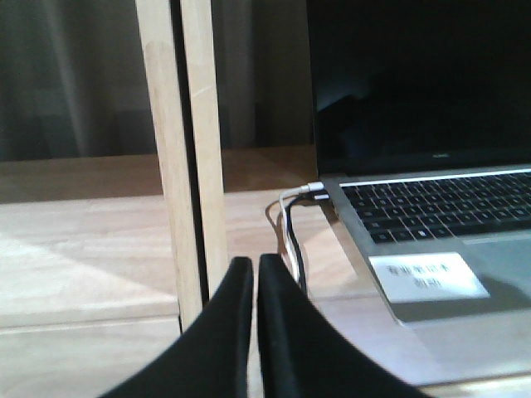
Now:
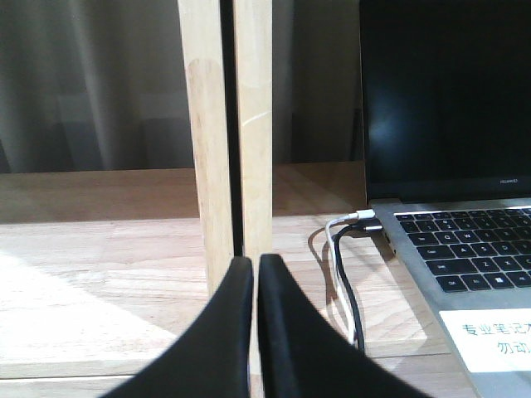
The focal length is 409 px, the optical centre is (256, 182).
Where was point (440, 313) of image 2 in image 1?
[370, 259]
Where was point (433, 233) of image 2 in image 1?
[371, 199]
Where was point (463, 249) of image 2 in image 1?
[395, 211]
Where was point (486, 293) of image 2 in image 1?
[410, 243]
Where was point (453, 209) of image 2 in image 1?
[391, 180]
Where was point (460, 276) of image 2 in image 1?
[390, 232]
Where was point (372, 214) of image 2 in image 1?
[321, 186]
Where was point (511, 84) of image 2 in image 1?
[440, 71]
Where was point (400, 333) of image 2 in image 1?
[336, 277]
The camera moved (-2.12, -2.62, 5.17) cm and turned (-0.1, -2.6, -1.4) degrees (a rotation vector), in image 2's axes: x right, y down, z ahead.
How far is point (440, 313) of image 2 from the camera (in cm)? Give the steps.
Same point in image 1: (370, 259)
Lens distortion: small
With the camera's turn undone = (370, 259) rotated by (0.1, 2.6, 1.4) degrees = (388, 262)
Disparity in x = 388 - 440 = -52 px
Pixels from centre = 388 - 256 = 132 px
Depth = (focal length × move right - pixels from centre × move ahead) / disparity = (409 × (-2.12) - 132 × 5.17) / (-52) = (-867.08 - 682.44) / (-52) = -1549.52 / (-52) = 29.8 cm
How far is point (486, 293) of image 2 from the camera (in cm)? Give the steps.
Same point in image 1: (410, 243)
Lens distortion: small
With the camera's turn undone = (410, 243) rotated by (0.1, 2.6, 1.4) degrees = (430, 247)
Disparity in x = 430 - 486 = -56 px
Pixels from centre = 430 - 256 = 174 px
Depth = (focal length × move right - pixels from centre × move ahead) / disparity = (409 × (-2.12) - 174 × 5.17) / (-56) = (-867.08 - 899.58) / (-56) = -1766.66 / (-56) = 31.5 cm
